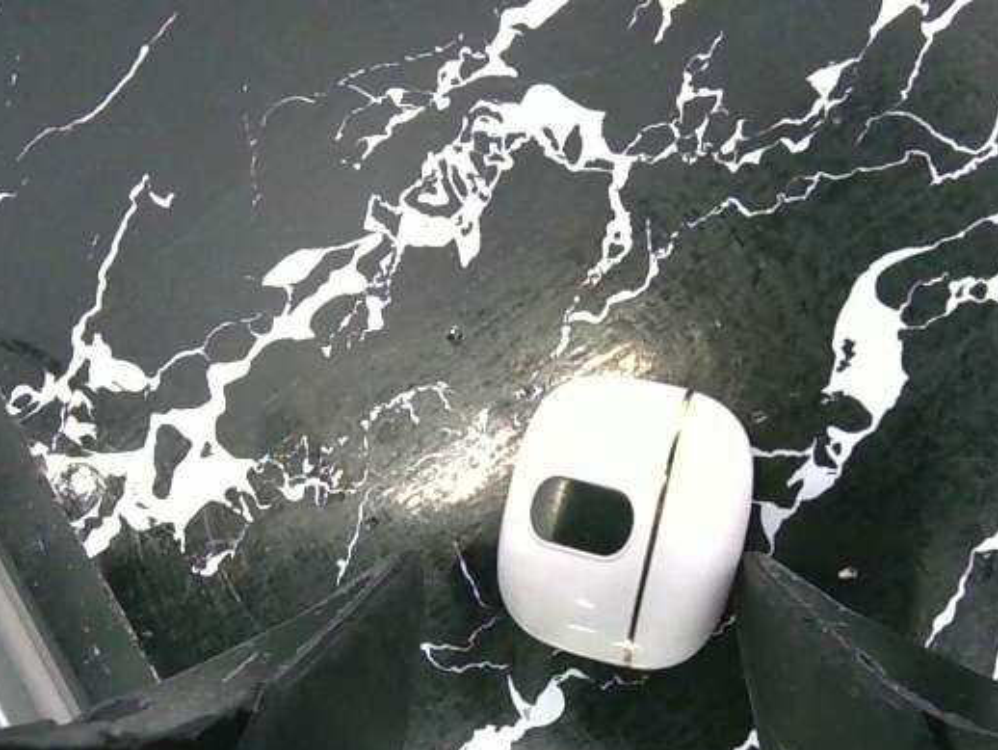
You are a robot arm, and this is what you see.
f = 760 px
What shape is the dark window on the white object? It is an oblong with rounded ends.
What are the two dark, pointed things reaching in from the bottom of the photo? Gripper fingers
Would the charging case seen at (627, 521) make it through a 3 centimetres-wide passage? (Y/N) N.
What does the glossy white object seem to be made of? Shiny plastic
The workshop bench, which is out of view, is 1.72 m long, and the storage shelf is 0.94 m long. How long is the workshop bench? 1.72 m
